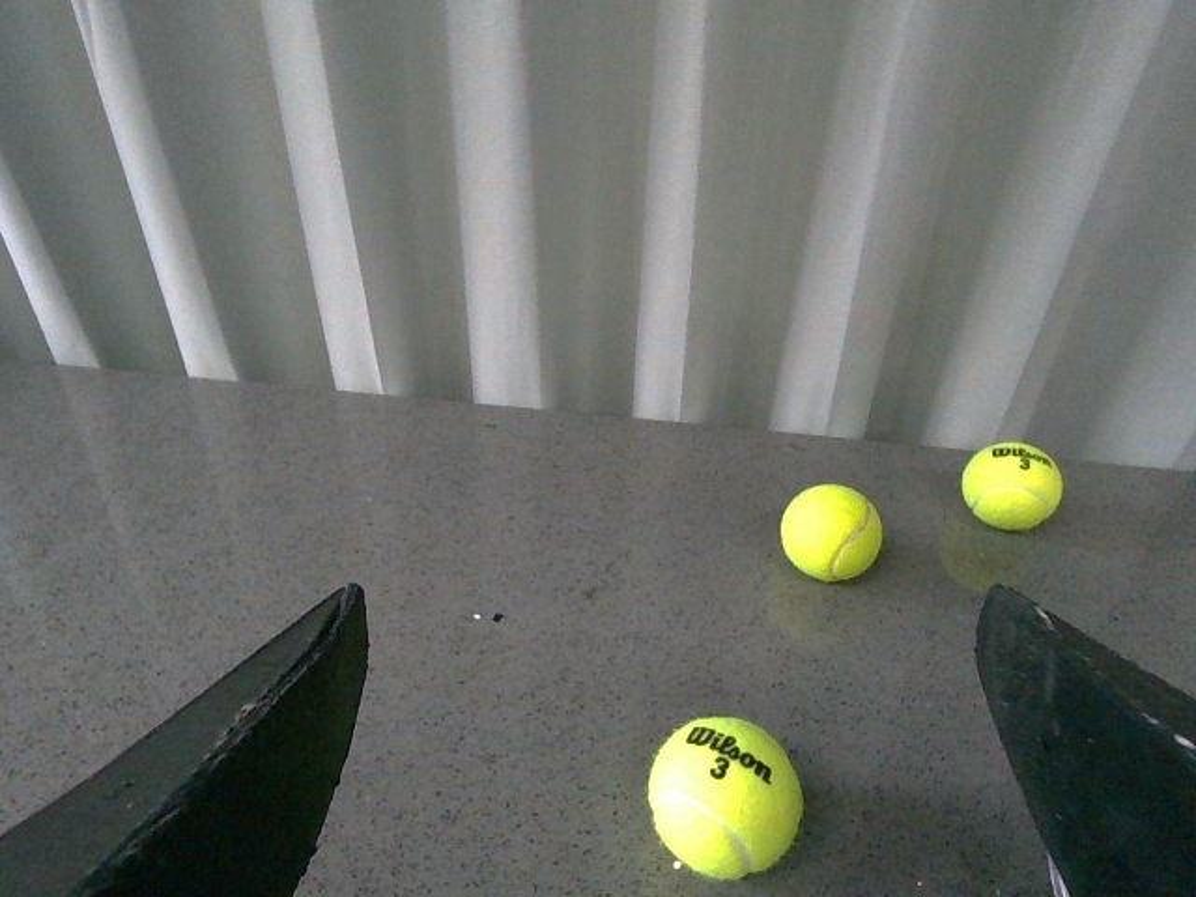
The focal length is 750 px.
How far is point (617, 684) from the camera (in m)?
0.443
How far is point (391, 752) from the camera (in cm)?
39.9
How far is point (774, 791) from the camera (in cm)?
32.3
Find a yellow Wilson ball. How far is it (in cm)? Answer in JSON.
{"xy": [727, 798], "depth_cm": 31.7}
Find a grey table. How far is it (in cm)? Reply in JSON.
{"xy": [469, 563], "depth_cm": 53.5}
